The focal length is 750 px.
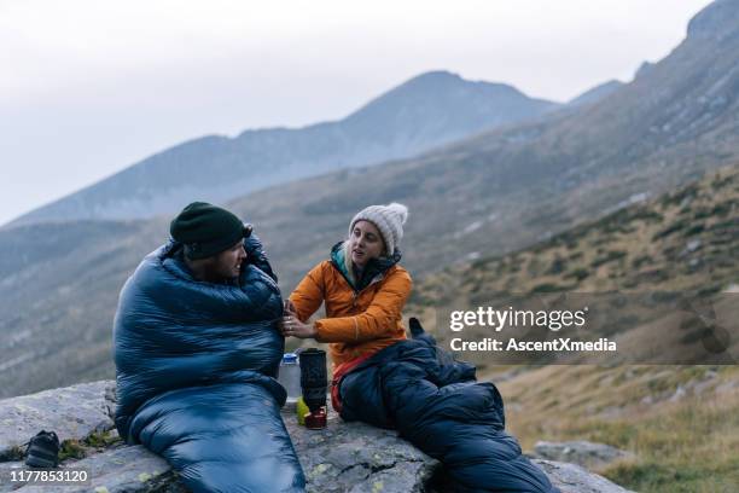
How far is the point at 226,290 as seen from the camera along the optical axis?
18.1 feet

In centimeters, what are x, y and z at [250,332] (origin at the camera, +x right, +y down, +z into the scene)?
(-89, 65, 566)

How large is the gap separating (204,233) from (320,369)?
151 centimetres

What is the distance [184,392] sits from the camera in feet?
17.5

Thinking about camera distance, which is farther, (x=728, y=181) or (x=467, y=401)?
(x=728, y=181)

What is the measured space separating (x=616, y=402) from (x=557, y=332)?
12605 mm

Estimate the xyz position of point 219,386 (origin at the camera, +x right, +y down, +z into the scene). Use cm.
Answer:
(-108, 100, 539)

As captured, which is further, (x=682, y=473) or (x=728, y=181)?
(x=728, y=181)

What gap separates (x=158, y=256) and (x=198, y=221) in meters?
0.59

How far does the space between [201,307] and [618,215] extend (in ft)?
165

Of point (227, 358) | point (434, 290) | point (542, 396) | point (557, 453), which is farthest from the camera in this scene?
point (434, 290)

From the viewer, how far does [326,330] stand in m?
5.79

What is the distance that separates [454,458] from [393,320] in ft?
3.80

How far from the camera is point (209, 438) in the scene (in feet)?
16.1

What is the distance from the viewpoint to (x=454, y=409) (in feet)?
18.8

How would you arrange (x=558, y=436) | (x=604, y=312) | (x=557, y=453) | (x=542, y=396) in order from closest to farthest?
(x=557, y=453)
(x=558, y=436)
(x=542, y=396)
(x=604, y=312)

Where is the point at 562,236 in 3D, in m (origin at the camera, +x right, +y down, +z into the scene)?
(13.67, -0.73, 53.41)

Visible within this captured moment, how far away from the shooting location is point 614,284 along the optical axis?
35.5 metres

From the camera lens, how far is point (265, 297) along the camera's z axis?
5699 mm

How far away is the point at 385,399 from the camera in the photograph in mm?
5996

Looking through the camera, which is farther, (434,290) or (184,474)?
(434,290)

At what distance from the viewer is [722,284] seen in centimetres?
2636

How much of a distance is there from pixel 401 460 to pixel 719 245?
31060 mm
